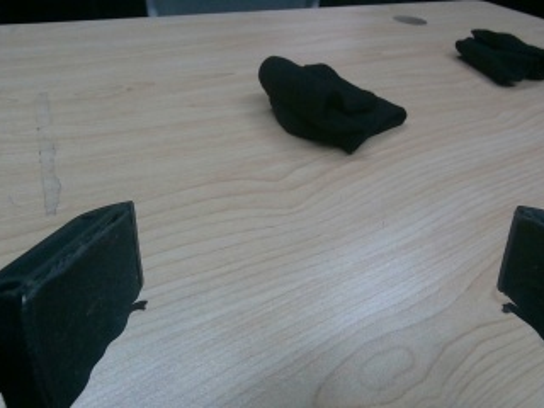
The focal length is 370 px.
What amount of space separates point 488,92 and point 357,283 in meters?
0.283

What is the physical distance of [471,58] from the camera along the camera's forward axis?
1.267ft

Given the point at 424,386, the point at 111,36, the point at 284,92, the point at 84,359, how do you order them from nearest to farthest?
the point at 84,359, the point at 424,386, the point at 284,92, the point at 111,36

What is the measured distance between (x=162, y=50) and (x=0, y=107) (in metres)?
0.161

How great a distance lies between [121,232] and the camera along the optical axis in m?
0.080

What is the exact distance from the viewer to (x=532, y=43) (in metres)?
0.486

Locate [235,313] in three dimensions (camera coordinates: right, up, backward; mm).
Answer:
(-15, -45, -154)

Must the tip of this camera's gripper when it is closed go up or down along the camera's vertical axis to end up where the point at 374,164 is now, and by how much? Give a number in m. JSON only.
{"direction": "up", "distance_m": 0.034}

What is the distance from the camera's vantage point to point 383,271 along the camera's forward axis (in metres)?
0.174

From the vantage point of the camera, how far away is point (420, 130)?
28.0 cm

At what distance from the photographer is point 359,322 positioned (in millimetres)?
153

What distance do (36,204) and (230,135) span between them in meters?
0.123

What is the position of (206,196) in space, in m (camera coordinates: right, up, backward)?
(-0.037, 0.004, -0.209)

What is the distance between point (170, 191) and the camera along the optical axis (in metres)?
0.211

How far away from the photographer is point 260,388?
0.431 feet

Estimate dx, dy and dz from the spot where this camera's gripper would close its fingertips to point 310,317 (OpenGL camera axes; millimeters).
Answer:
(2, -40, -41)

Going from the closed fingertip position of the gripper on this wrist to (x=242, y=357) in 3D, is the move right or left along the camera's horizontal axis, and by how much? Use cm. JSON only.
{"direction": "left", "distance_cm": 2.5}

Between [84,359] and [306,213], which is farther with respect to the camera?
[306,213]

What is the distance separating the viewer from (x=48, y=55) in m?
0.354

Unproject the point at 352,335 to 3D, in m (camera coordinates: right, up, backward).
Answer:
(0.033, -0.053, -0.148)

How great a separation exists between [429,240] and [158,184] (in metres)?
0.153

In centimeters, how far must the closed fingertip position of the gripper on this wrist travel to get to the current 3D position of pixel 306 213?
9.0

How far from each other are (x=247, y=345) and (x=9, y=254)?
119mm

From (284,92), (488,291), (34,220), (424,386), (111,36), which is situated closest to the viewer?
(424,386)

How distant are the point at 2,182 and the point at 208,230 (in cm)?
12.2

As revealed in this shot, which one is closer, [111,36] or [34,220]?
[34,220]

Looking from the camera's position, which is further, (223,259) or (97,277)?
(223,259)
